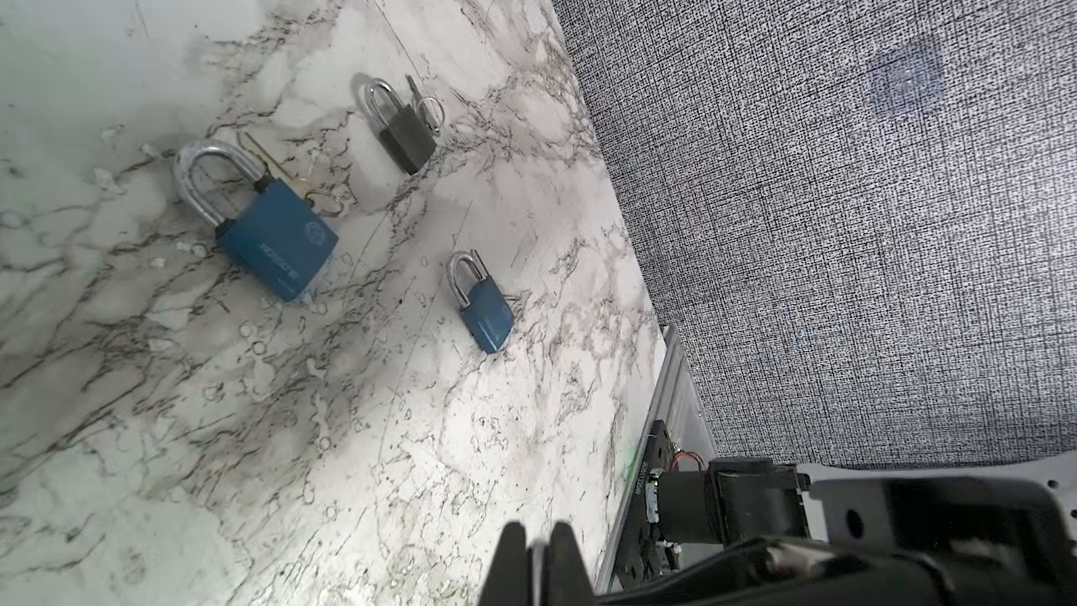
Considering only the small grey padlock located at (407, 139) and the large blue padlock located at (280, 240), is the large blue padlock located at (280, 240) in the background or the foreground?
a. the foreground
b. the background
a.
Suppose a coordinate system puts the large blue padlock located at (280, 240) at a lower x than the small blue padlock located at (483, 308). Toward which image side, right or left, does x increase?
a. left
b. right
b.
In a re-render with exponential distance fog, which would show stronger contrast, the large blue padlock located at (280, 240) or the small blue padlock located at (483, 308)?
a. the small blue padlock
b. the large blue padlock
b.
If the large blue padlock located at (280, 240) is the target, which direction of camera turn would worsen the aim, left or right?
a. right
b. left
a.
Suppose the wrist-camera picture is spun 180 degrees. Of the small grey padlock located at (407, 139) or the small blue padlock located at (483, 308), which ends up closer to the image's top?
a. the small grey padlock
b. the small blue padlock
b.
